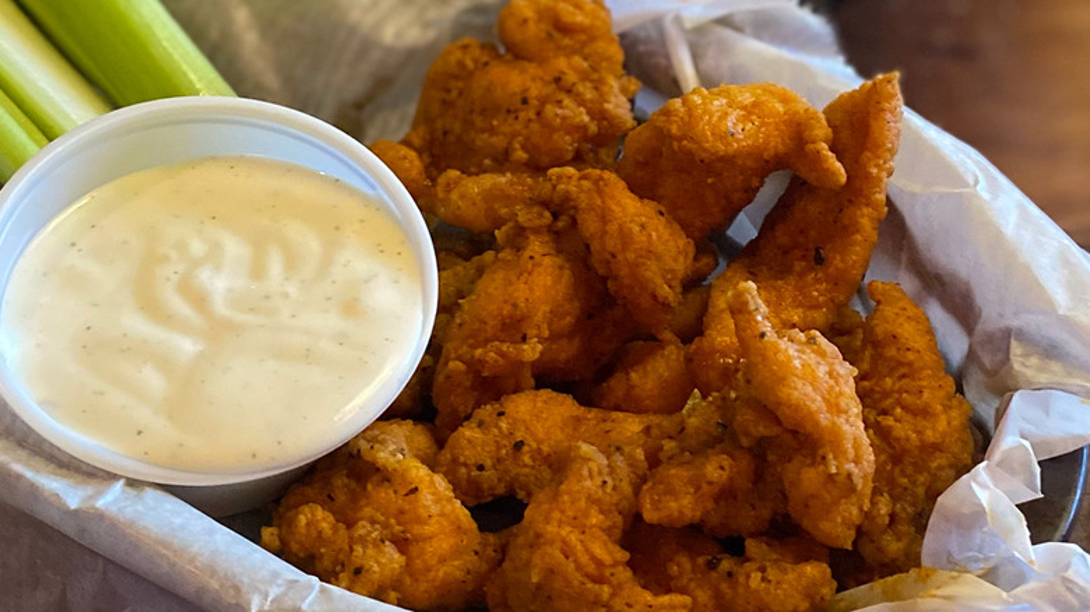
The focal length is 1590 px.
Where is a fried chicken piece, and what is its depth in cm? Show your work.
Pixel: (811, 234)
Opposite edges: (710, 390), (895, 74)
Span in pixels = √((895 − 710)² + (390 − 74)²) = 366 px
True span ≈ 5.8 cm
Distance from the camera = focal length × true span ÷ span in pixels = 1590 × 5.8 ÷ 366 = 25.2 cm
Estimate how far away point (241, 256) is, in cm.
23.3
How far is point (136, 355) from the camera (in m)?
0.22
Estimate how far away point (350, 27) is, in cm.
30.1
